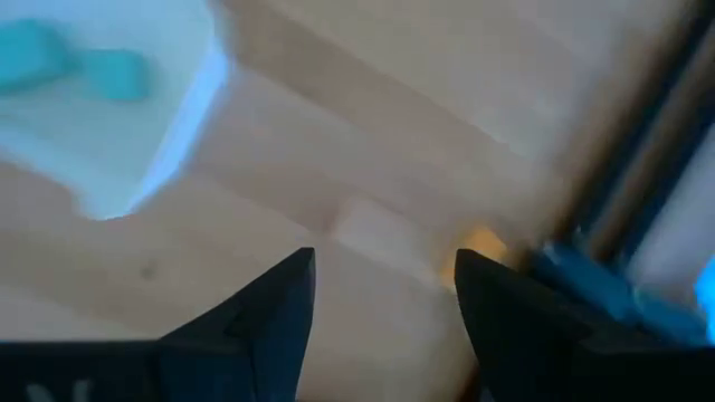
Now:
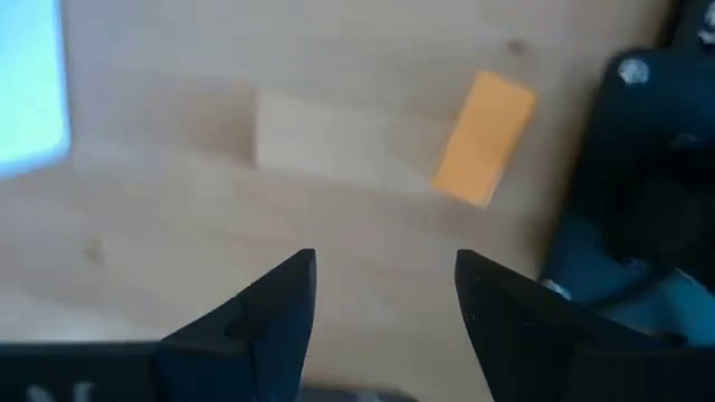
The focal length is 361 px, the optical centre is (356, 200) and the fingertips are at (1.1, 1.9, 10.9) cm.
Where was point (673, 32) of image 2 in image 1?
[566, 235]
